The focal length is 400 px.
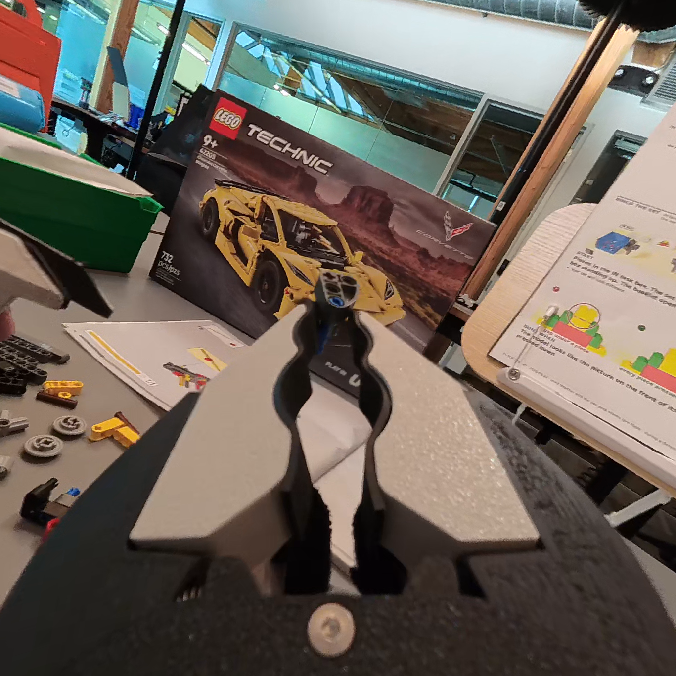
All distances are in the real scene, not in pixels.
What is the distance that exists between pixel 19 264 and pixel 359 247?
39.1cm

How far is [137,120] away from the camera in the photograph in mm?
3810

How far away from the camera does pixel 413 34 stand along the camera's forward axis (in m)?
4.11

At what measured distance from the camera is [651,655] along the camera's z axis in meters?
0.05

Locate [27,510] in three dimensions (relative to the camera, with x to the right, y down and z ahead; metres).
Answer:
(-0.149, 0.083, 0.189)

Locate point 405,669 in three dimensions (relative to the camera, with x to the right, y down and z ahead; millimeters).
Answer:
(8, 38, 44)

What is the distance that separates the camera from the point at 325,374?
524mm

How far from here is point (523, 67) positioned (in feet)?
11.78

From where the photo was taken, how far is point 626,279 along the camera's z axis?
0.41 metres

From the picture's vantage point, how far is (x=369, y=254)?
1.609 feet

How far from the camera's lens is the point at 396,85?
4618mm

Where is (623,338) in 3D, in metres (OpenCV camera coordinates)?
(0.284, 0.001, 0.396)

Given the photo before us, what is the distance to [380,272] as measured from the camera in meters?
0.49

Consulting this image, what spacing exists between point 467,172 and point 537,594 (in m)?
5.10
